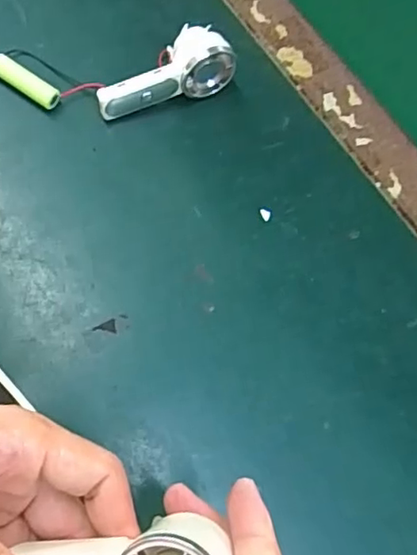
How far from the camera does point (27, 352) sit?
1.128ft

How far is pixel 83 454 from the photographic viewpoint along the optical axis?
0.231 metres

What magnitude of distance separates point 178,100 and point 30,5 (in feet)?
0.459

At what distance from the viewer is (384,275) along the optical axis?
0.395 m

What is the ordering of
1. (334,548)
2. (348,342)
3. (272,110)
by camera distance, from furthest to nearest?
(272,110) > (348,342) > (334,548)

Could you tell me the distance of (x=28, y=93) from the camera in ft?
1.291

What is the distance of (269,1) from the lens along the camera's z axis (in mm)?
451

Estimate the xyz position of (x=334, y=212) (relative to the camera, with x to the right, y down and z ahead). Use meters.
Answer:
(0.079, -0.043, 0.406)

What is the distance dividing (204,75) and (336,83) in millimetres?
96

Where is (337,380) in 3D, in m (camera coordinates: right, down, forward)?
(0.073, 0.061, 0.371)

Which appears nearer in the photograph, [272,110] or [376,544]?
[376,544]

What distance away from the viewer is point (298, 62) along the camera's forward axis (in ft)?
1.439

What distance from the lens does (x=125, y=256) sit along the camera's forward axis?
0.374 metres

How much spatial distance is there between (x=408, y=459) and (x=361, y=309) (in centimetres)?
8.9

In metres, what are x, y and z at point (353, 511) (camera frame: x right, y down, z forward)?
(0.077, 0.130, 0.350)

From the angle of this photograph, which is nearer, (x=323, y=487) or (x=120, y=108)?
(x=323, y=487)

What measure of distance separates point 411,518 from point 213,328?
0.150 meters

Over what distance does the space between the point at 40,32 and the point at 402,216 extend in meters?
0.285

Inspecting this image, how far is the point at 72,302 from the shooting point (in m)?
0.359

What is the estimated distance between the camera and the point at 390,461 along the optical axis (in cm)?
36.2

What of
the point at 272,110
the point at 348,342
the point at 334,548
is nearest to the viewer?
the point at 334,548

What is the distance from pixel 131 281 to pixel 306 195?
0.426 feet
